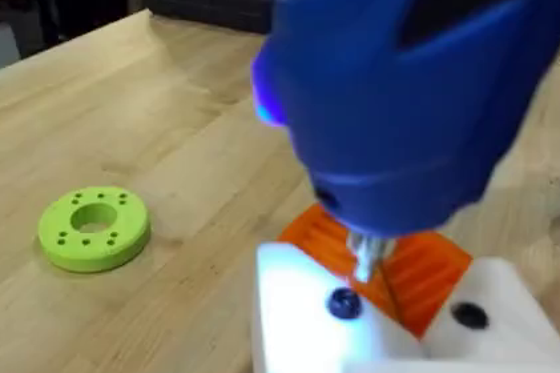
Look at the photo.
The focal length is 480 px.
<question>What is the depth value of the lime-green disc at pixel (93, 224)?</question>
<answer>Its depth is about 41.6 cm.</answer>
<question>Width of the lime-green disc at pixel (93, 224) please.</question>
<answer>I'd put it at 8.7 cm.</answer>
